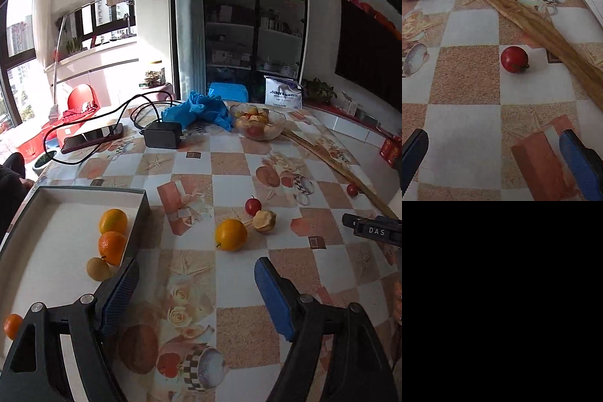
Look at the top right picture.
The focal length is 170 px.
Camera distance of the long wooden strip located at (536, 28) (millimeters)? 165 millimeters
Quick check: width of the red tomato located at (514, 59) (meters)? 0.02 meters
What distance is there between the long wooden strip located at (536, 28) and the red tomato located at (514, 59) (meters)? 0.05 meters
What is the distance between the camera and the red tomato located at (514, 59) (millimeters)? 137 millimeters
